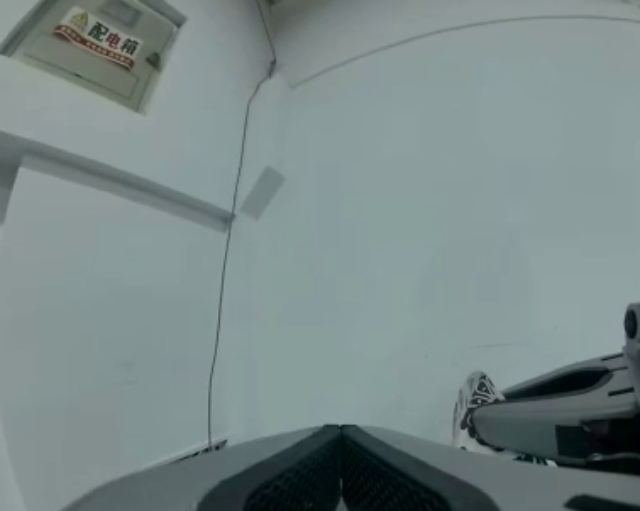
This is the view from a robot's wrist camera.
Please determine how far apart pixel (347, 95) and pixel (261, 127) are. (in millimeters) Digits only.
360

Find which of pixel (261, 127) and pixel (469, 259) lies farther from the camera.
pixel (261, 127)

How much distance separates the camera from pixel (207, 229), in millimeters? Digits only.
874

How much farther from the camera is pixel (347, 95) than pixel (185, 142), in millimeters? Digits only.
172

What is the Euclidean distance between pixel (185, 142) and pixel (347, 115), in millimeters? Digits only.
572

